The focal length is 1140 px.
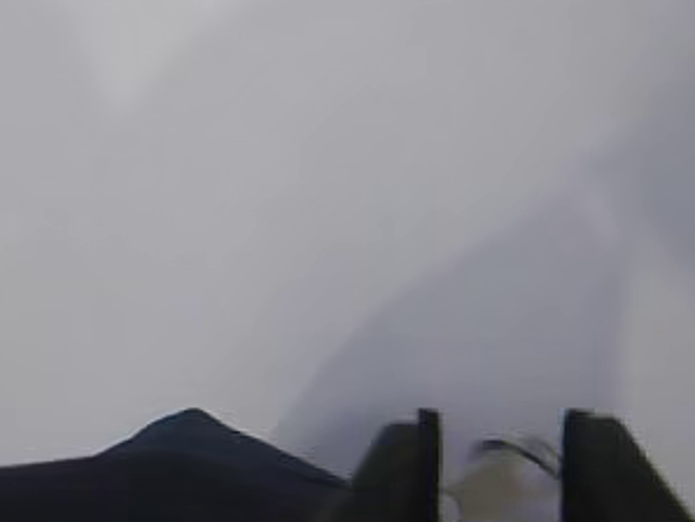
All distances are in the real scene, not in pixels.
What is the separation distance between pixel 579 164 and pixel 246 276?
0.354 ft

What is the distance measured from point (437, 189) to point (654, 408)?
0.306 ft

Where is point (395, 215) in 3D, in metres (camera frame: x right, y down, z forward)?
(0.014, -0.014, 0.343)

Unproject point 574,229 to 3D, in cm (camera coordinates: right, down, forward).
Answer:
(6.4, -0.9, 31.7)

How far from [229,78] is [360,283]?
0.087 m

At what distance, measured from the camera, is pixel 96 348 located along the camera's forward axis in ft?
1.205

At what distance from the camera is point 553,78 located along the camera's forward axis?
331 mm

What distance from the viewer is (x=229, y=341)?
351 mm

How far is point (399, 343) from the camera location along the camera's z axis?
330 millimetres

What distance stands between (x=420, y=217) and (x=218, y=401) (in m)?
0.080

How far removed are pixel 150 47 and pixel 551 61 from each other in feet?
0.462

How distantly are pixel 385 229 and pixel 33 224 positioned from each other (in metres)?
0.124

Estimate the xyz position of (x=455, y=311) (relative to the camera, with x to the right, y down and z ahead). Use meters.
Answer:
(0.031, 0.014, 0.325)

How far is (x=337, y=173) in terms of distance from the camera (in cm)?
35.5

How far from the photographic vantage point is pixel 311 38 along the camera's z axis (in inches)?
14.58

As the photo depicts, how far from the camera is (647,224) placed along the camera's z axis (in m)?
0.308

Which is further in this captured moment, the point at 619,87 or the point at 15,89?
the point at 15,89

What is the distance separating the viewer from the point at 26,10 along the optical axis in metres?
0.424

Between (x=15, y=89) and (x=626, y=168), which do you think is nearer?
(x=626, y=168)

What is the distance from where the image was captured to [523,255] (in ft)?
1.056
